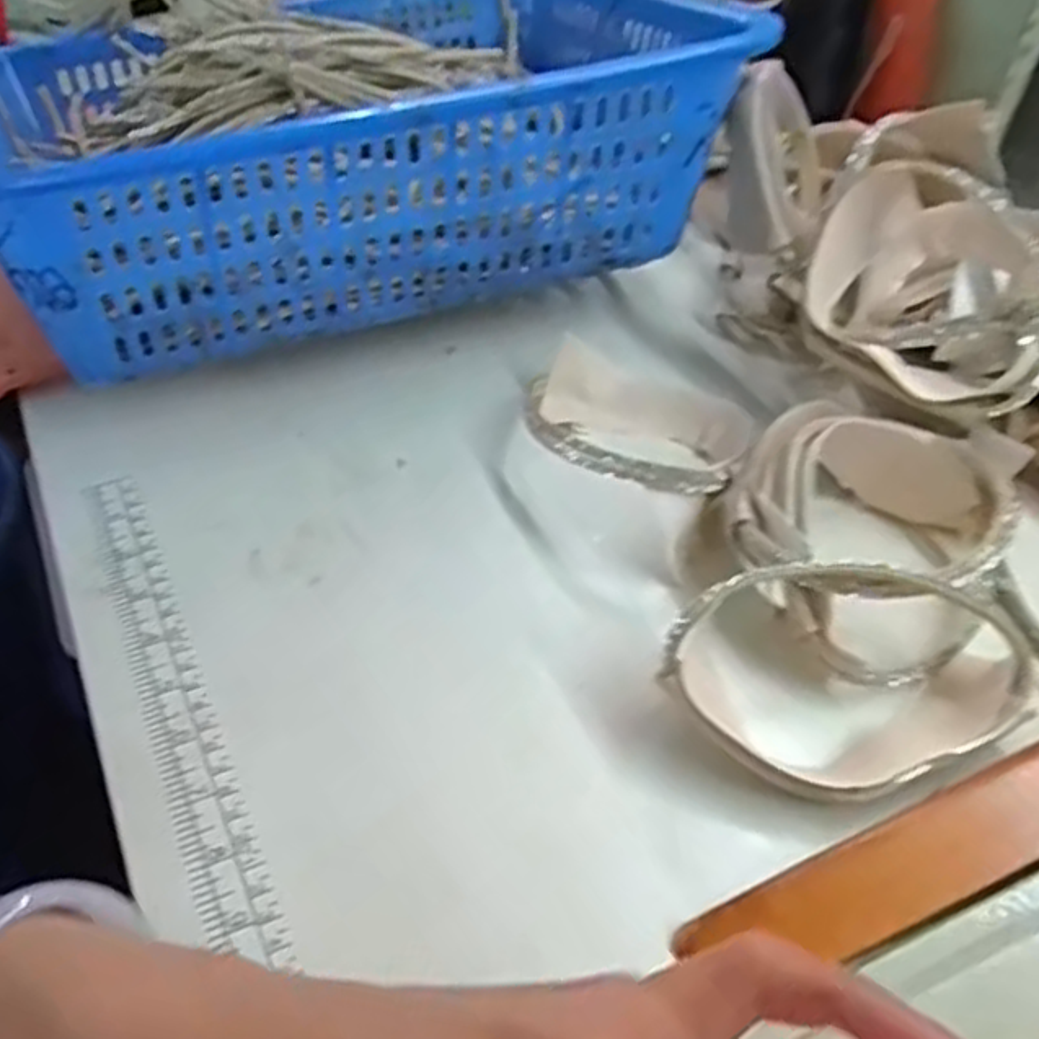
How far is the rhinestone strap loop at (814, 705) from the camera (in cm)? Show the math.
Edge pixels: (660, 677), (1032, 677)
Physical size ≈ 13.6 cm
Size in the image = 1032 − 660 = 372 px
Focal length ≈ 1020 px
Depth = focal length × physical size / size in the image = 1020 × 13.6 / 372 = 37.3 cm
